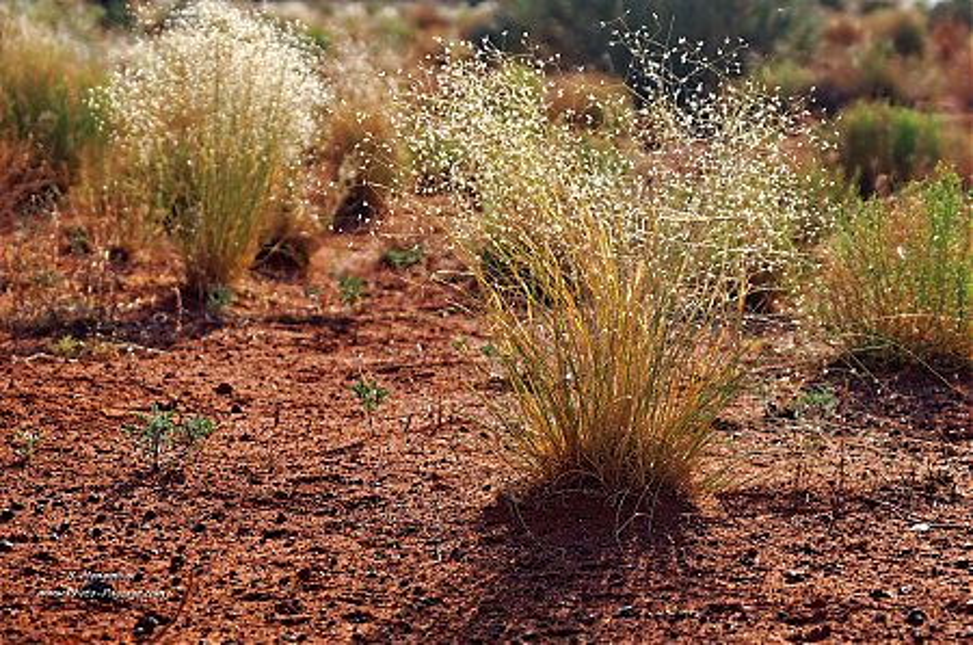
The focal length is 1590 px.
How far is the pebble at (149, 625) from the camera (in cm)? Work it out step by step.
Edges: (134, 624), (164, 624)
Real span ≈ 6.8 cm
Span in pixels = 164 - 134 = 30 px
Distance from the camera = focal length * real span / span in pixels = 1590 * 6.8 / 30 = 360.4 cm
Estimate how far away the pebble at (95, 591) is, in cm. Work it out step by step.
Edges: (80, 588), (114, 592)
Real span ≈ 8.4 cm
Span in pixels = sqrt((114 - 80)^2 + (592 - 588)^2) = 34 px
Distance from the camera = focal length * real span / span in pixels = 1590 * 8.4 / 34 = 392.8 cm
